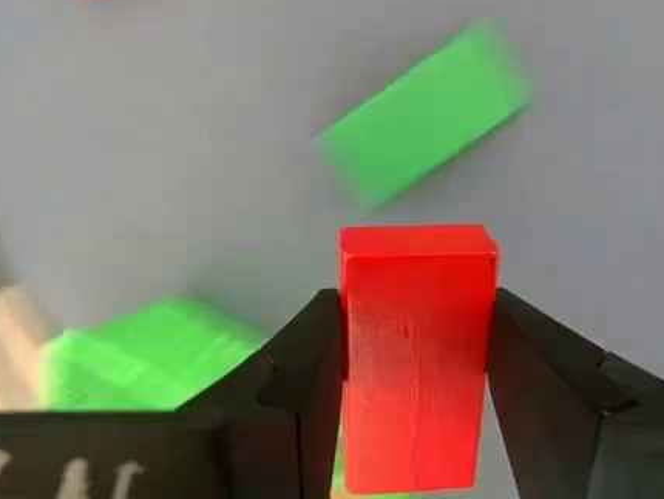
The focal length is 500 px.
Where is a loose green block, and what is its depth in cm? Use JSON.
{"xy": [425, 112], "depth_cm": 14.3}
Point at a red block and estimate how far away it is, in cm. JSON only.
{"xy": [416, 348], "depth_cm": 9.1}
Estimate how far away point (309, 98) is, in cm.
16.6
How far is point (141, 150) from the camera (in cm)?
19.5
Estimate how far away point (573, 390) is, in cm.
6.5
